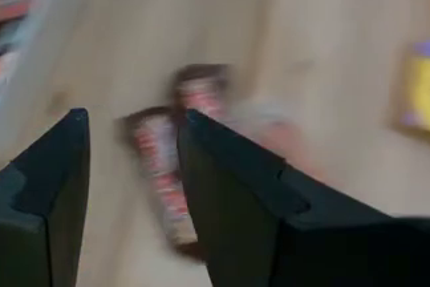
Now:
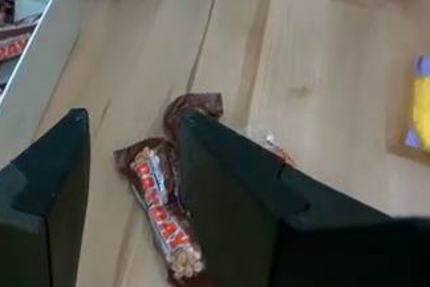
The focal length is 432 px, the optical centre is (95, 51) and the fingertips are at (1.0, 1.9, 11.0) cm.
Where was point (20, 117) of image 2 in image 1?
[26, 81]
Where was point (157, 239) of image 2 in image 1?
[159, 207]
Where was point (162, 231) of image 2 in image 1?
[164, 199]
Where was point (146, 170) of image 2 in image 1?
[149, 139]
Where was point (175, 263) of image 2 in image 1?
[177, 231]
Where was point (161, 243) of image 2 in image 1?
[163, 211]
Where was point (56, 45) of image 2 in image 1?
[64, 11]
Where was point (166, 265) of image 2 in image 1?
[168, 233]
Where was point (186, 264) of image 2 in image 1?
[186, 232]
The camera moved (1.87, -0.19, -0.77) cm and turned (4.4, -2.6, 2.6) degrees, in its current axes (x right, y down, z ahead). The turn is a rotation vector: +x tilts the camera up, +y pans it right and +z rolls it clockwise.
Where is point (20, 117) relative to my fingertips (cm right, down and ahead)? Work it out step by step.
Same point in image 1: (26, 81)
Lens distortion: small
With the camera's turn undone = (26, 81) rotated by (-4.4, 2.6, -2.6) degrees = (48, 117)
Parallax in x = 48 - 20 = 28 px
Pixels from centre = 48 - 95 = -47 px
Depth = (focal length * move right - pixels from centre * move ahead) / parallax = (432 * 1.87 - (-47) * (-0.77)) / 28 = (807.84 - 36.19) / 28 = 771.65 / 28 = 27.6 cm
Right of the camera = (x - centre x) * depth / focal length = (20 - 95) * 27.6 / 432 = -4.8 cm
Down from the camera = (y - centre y) * depth / focal length = (117 - 51) * 27.6 / 432 = 4.2 cm
Offset = (right, down, depth) - fingertips = (-4.8, 4.2, 27.6) - (1.0, 1.9, 11.0) = (-5.8, 2.3, 16.6) cm
Would the fingertips close on that exact spot? no
